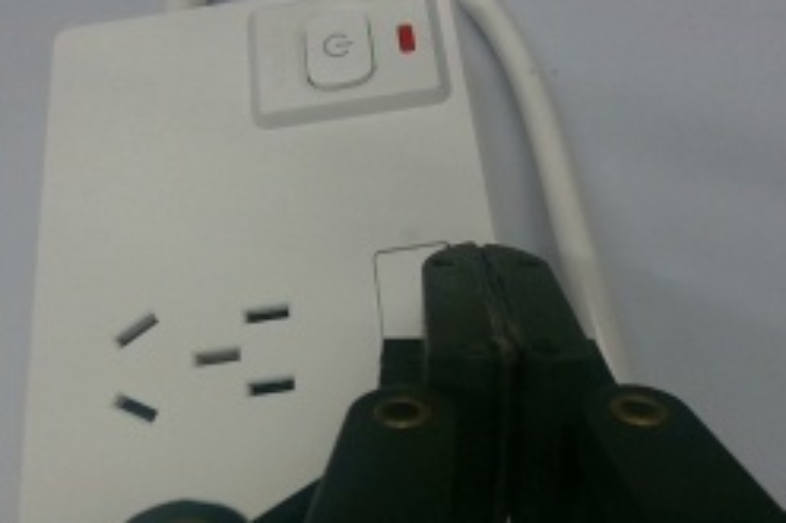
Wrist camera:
Question: Moving the power strip away from the photo's centre by pushing: which side is the pusher on, left or right?
Answer: right

Question: Which side of centre would the power strip appear on in a copy of this photo wrongly mirrored left-to-right twice, right or left?
Answer: left

